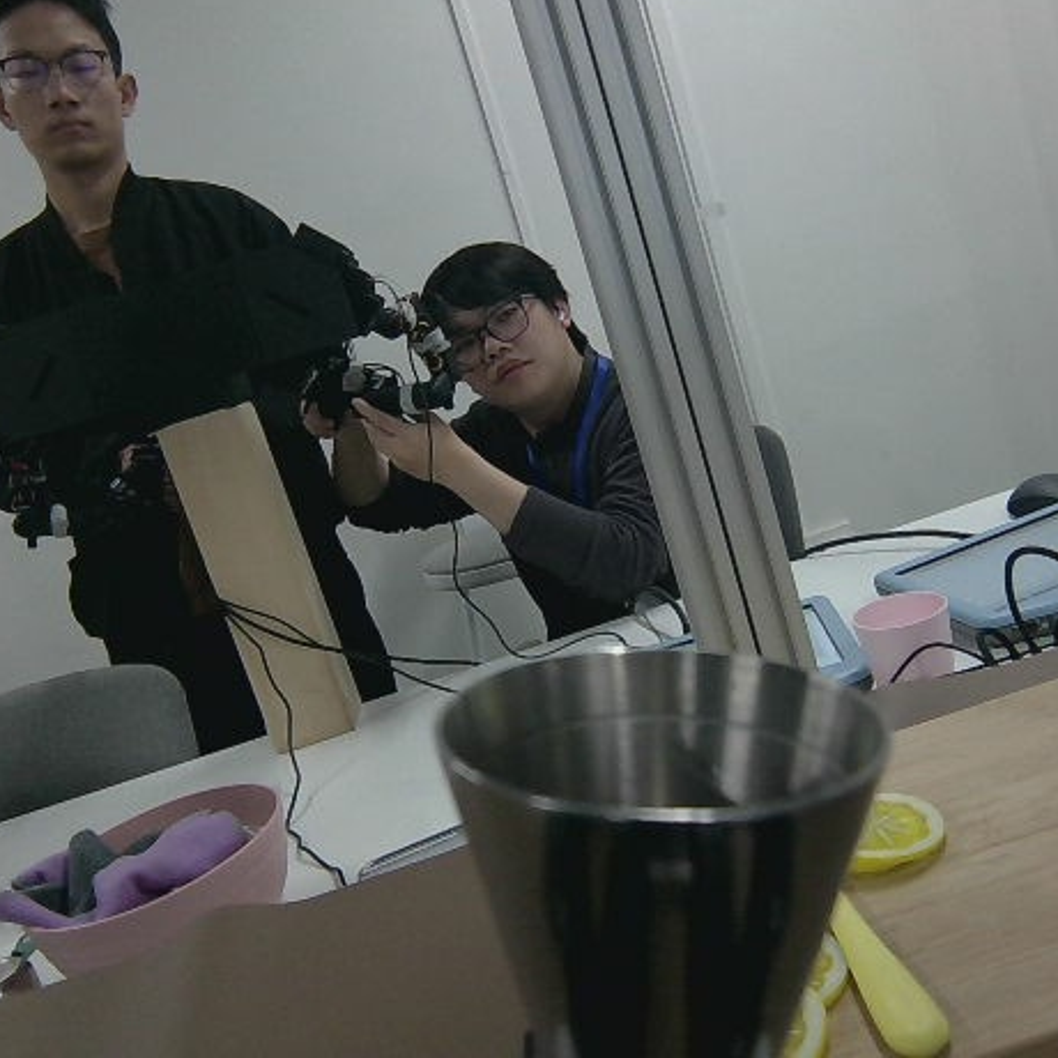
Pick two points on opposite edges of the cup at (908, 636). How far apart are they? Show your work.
True span ≈ 6.8 cm
Endpoints: (860, 644), (948, 630)
Span in pixels = √((948 - 860)² + (644 - 630)²) = 89 px
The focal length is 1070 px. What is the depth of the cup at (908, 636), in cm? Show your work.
Depth = focal length · true span / span in pixels = 1070 · 6.8 / 89 = 81.8 cm
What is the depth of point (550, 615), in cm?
147.3
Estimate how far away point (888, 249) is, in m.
2.556
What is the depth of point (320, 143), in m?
2.351
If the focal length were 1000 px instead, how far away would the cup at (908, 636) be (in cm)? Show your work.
Depth = focal length · true span / span in pixels = 1000 · 6.8 / 89 = 76.4 cm
